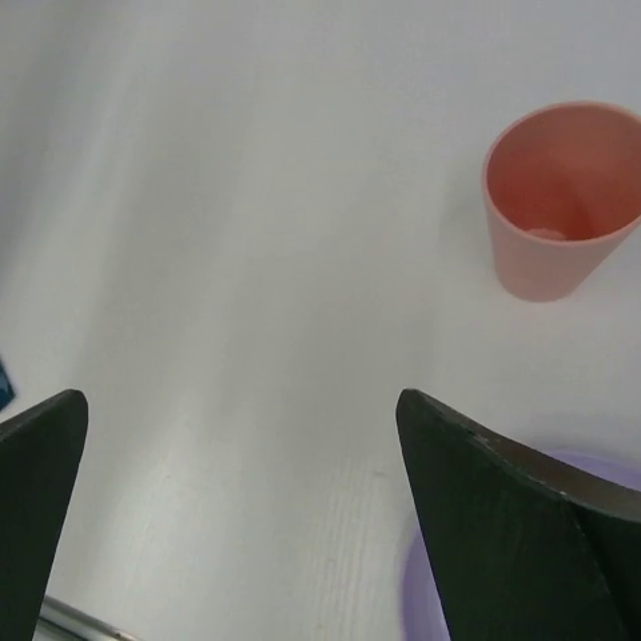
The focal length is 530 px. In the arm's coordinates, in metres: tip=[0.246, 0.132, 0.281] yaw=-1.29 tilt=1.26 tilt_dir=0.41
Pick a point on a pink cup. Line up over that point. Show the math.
Pink cup: at (576, 174)
Going straight down, the gripper lands at: (379, 471)
Gap right in the picture ≈ 0.148 m
Gap up in the picture ≈ 0.170 m
Picture right, in the arm's axes = (cos(yaw), sin(yaw)) = (cos(-1.29), sin(-1.29)) = (0.277, -0.961)
Picture up, in the arm's axes = (-sin(yaw), cos(yaw)) = (0.961, 0.277)
Move = gap right × picture right + gap up × picture up = 0.148 × (0.277, -0.961) + 0.170 × (0.961, 0.277) = (0.204, -0.095) m
Goal = tip + move = (0.246, 0.132) + (0.204, -0.095) = (0.450, 0.037) m
Distance to move = √(0.204² + (-0.095)²) = 0.225 m
Lined up to begin with (within 0.02 m)? 0.225 ≥ 0.02, so no
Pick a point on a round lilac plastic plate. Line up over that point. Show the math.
Round lilac plastic plate: at (423, 621)
Going straight down, the gripper lands at: (379, 471)
Gap right in the picture ≈ 0.021 m
Gap up in the picture ≈ -0.098 m
Picture right, in the arm's axes = (cos(yaw), sin(yaw)) = (cos(-1.29), sin(-1.29)) = (0.277, -0.961)
Picture up, in the arm's axes = (-sin(yaw), cos(yaw)) = (0.961, 0.277)
Move = gap right × picture right + gap up × picture up = 0.021 × (0.277, -0.961) + (-0.098) × (0.961, 0.277) = (-0.088, -0.047) m
Goal = tip + move = (0.246, 0.132) + (-0.088, -0.047) = (0.158, 0.085) m
Distance to move = √((-0.088)² + (-0.047)²) = 0.100 m
Lined up to begin with (within 0.02 m)? 0.100 ≥ 0.02, so no
